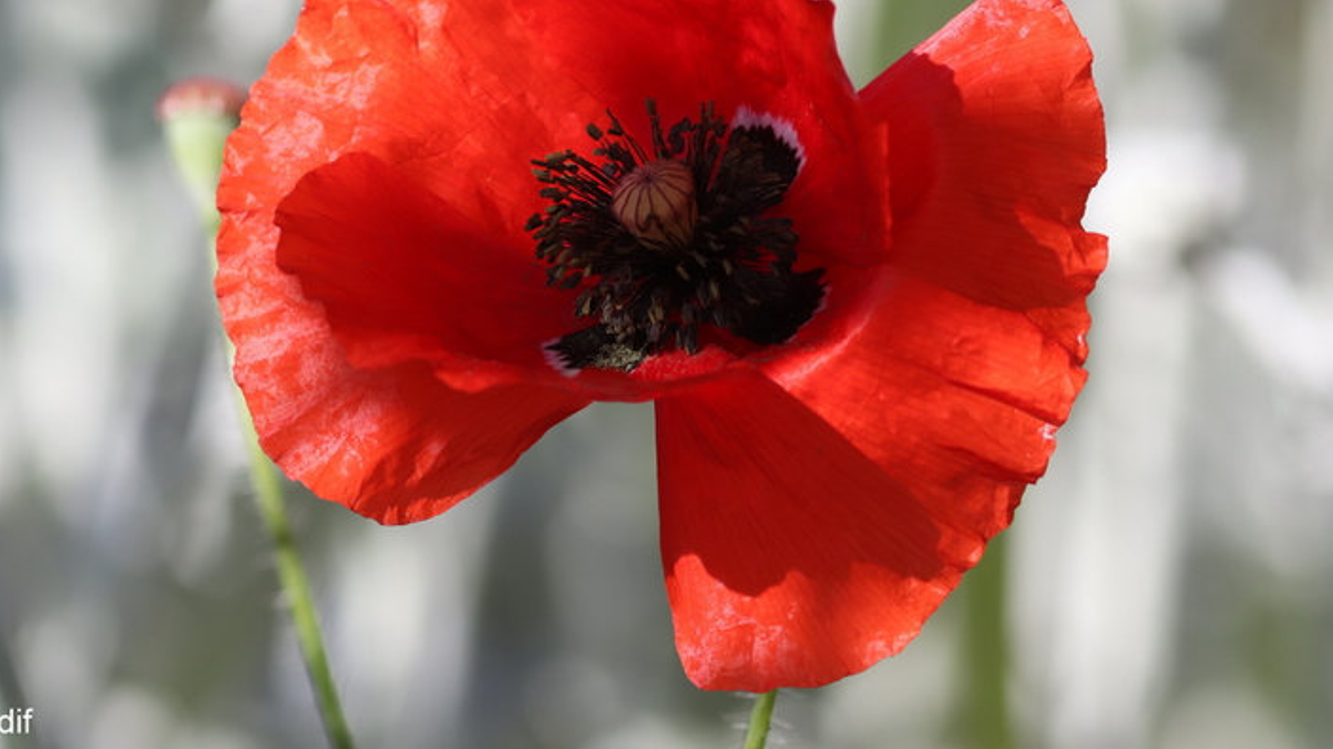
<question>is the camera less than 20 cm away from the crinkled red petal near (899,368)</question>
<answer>yes</answer>
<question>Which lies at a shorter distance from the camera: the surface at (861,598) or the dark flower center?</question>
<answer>Looks like the surface at (861,598).</answer>
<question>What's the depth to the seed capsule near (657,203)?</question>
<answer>Around 16.4 cm.</answer>
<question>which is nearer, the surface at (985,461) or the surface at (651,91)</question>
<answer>It looks like the surface at (985,461) is nearer.</answer>
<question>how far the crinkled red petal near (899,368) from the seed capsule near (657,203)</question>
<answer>approx 2.9 cm</answer>
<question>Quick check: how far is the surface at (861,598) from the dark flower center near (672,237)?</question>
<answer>About 3.8 cm, straight-line.</answer>
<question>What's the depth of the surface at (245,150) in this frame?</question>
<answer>It's roughly 15.7 cm from the lens.</answer>
